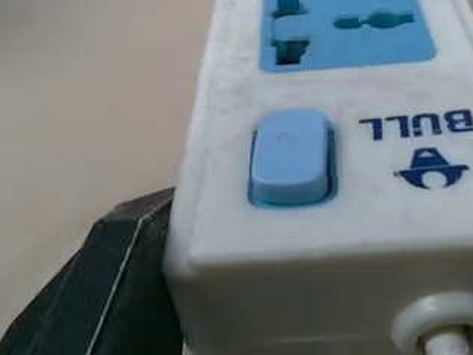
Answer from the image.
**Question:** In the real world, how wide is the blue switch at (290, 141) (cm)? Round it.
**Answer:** 1 cm

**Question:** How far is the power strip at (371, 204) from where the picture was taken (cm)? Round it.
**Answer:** 8 cm

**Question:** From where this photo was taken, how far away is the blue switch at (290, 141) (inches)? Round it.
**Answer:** 3 in

